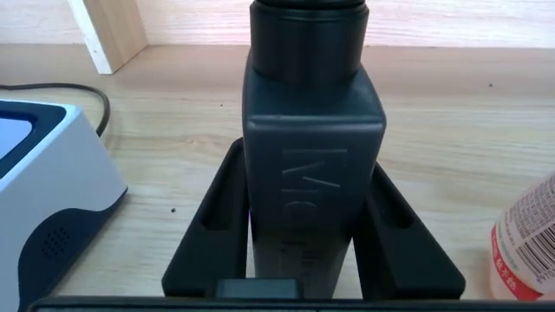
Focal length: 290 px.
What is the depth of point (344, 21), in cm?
6.3
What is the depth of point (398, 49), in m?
0.36
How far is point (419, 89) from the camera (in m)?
0.28
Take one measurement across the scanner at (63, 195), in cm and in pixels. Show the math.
Actual size ≈ 8.7 cm
Opposite edges: (63, 104), (63, 276)
Size in the image = 276 - 104 = 172 px
